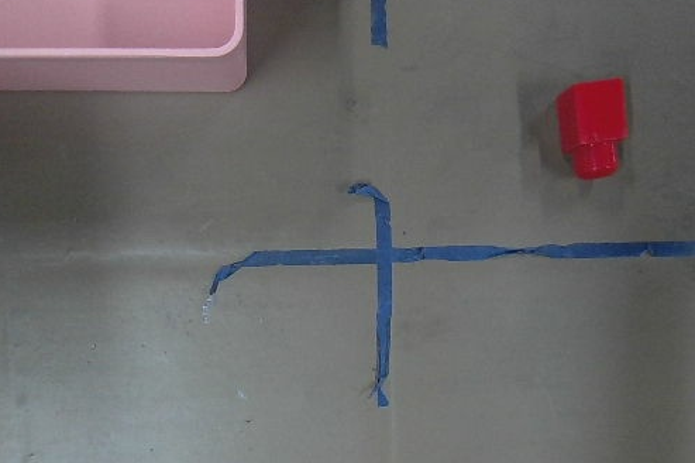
1. What is the length of the small red plastic brick at its widest or tallest, whichever is longer? In inches, please.
2.3
2. Tell me the distance from the viewpoint to the small red plastic brick. In inches, please.
15.8
